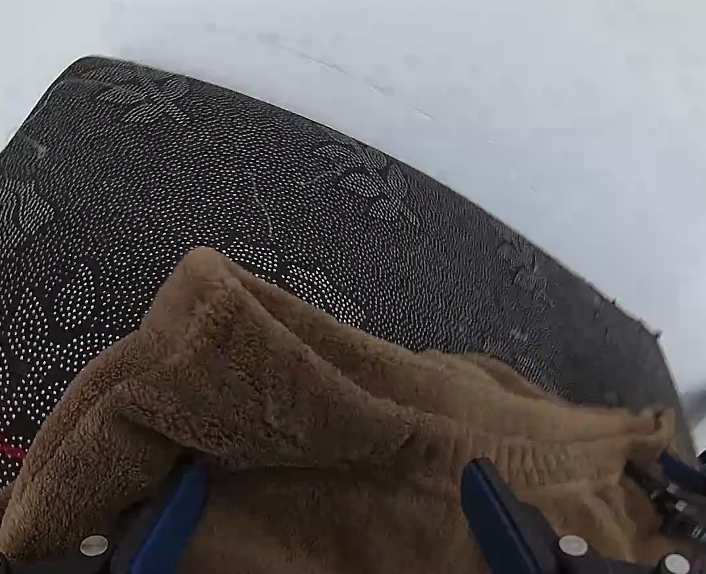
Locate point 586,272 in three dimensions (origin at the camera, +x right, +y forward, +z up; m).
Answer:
(0.247, 0.376, 0.024)

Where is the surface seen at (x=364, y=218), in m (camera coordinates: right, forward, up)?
(0.006, 0.223, 0.039)

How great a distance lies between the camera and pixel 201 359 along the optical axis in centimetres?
9.8

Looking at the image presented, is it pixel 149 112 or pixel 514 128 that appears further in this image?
pixel 514 128

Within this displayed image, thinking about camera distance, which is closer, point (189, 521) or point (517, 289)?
point (189, 521)

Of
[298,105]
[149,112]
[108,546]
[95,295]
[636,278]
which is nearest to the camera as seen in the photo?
[108,546]

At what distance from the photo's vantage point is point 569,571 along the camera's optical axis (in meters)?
0.06

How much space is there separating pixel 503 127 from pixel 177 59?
0.807 ft

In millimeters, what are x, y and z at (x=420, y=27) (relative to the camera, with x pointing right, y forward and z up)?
(47, 232, 180)

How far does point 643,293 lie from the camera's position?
1.310ft

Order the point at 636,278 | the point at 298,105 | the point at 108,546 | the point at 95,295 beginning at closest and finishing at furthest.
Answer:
1. the point at 108,546
2. the point at 95,295
3. the point at 298,105
4. the point at 636,278

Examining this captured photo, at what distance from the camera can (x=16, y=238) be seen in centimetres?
12.0

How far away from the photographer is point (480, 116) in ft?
0.91

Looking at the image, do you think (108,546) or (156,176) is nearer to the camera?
(108,546)

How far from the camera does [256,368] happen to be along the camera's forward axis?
0.10 m

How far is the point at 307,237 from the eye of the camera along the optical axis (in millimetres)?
193

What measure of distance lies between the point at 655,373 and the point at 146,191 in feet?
1.65

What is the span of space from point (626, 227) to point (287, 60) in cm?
34.0

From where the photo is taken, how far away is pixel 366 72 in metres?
0.26

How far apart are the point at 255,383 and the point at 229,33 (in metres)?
0.25

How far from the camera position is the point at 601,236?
345 mm

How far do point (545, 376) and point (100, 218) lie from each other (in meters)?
0.26

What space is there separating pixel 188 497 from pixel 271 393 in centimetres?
3.9
